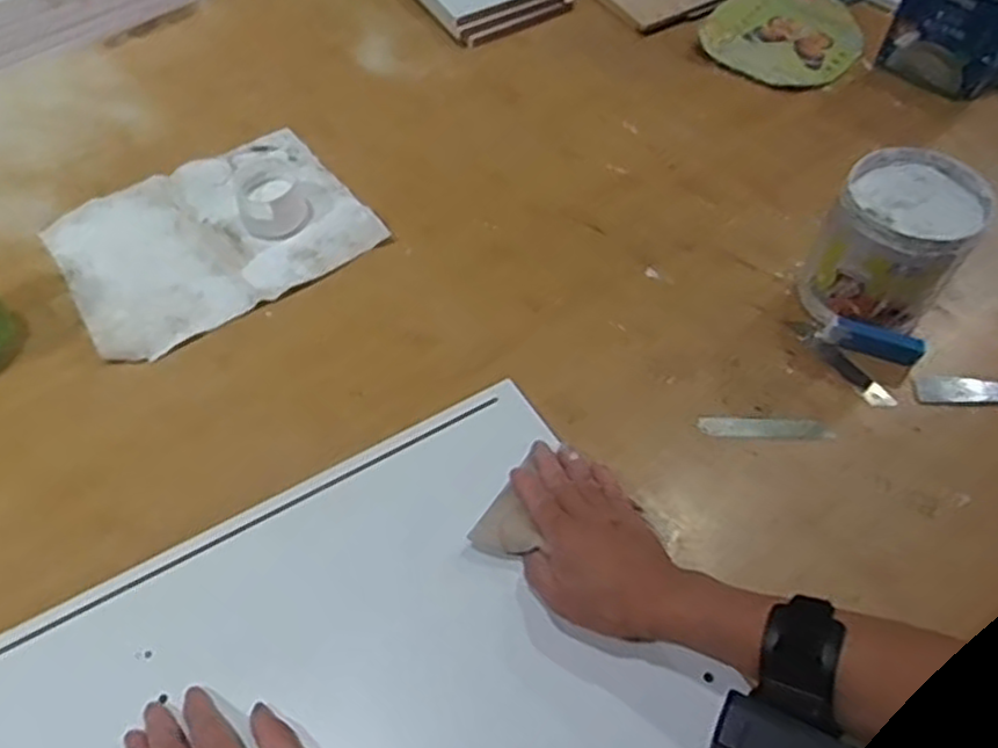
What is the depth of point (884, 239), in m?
0.574
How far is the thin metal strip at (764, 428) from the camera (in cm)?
60.5
